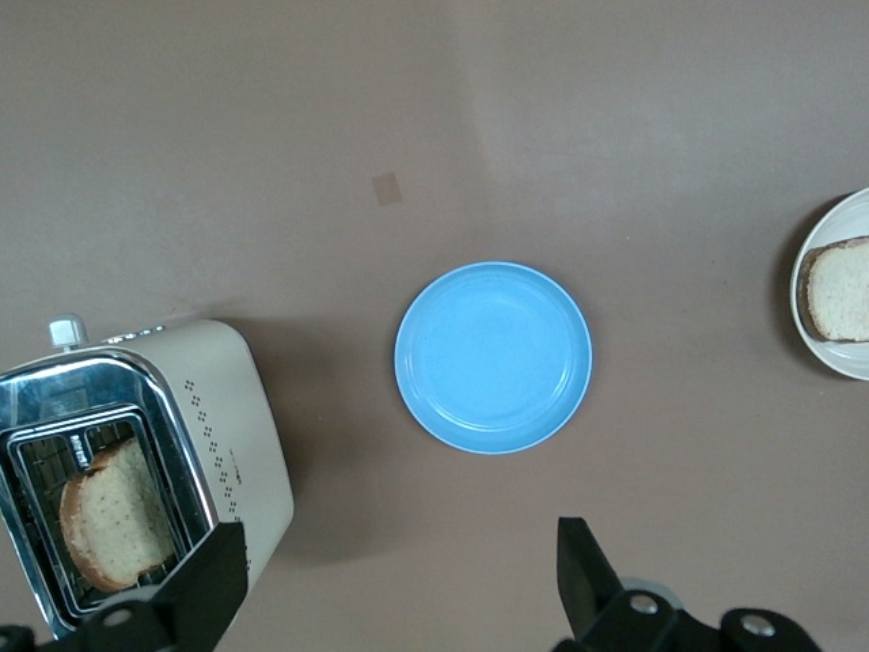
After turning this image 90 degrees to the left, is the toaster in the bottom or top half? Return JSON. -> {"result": "bottom"}
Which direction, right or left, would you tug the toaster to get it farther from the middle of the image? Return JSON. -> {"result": "left"}
